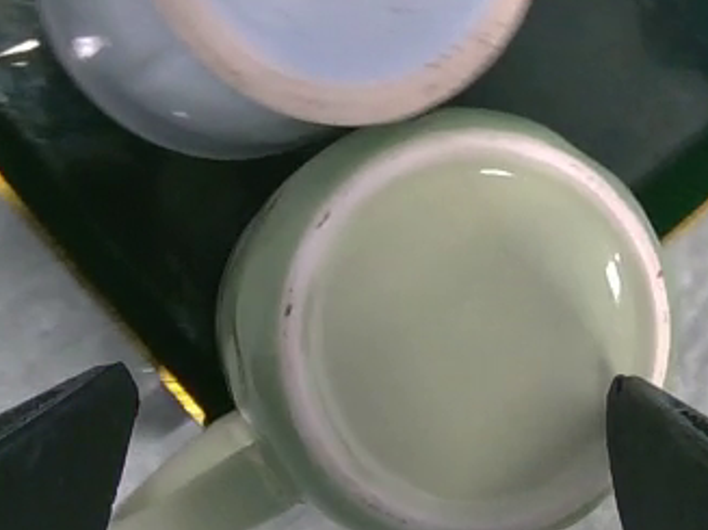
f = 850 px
[request] If the camera pans steadily, which direction, left or right, keeps the tray near [698, 22] in view the longest?
[reply] Right
[request] After exchanging the two side halves of this picture, would the left half contain the part of the tray near [698, 22]?
[reply] Yes
